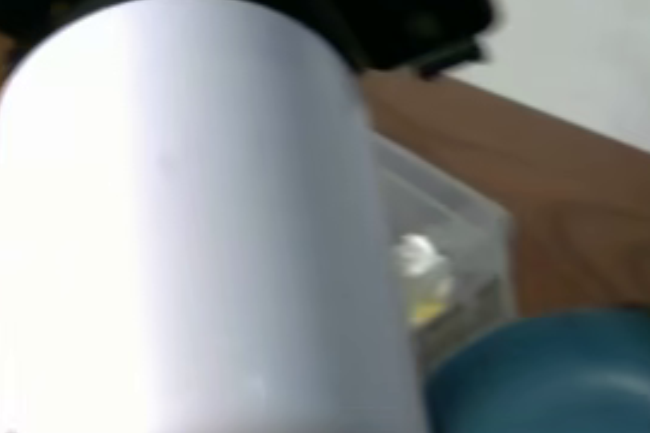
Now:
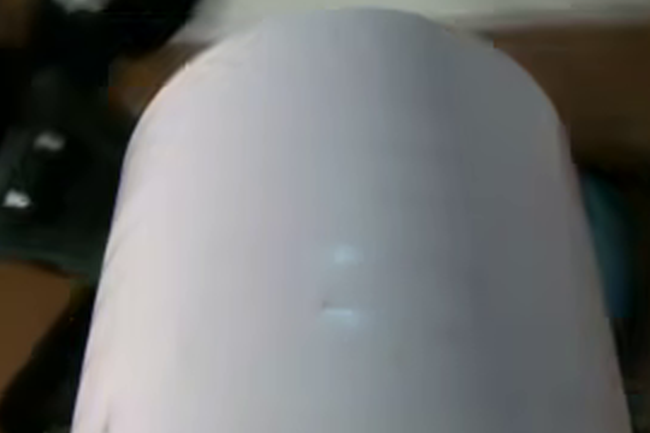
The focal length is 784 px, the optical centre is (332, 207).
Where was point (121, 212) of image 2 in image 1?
moved
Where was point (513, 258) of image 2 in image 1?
moved
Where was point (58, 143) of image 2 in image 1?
hidden
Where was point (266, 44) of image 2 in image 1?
moved
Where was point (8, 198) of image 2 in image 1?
hidden
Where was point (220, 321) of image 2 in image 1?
moved
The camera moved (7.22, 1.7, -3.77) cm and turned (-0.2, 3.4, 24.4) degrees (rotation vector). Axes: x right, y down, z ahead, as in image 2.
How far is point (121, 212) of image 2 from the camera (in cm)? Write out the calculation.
Same point in image 1: it moved, so can't triangulate
Depth ≈ 10.2 cm
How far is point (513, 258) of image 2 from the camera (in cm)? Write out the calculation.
Same point in image 1: it moved, so can't triangulate
Depth ≈ 8.6 cm
